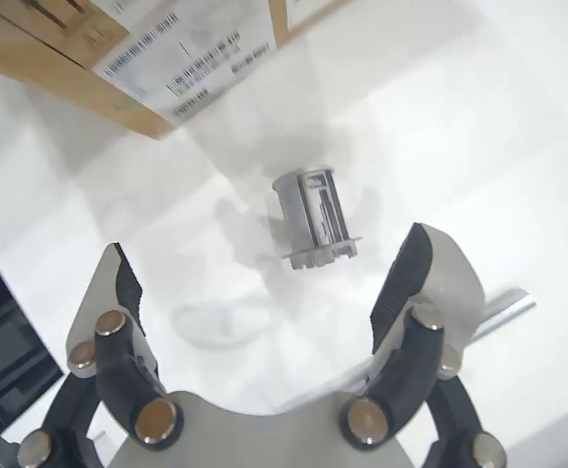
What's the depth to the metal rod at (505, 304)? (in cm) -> 22.1 cm.
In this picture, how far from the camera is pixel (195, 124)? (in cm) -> Around 22.8 cm.
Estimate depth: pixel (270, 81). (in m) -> The depth is 0.217 m.
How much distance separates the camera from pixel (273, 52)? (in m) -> Roughly 0.207 m.
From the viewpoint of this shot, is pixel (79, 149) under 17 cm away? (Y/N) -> N
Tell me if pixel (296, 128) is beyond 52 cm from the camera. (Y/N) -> N
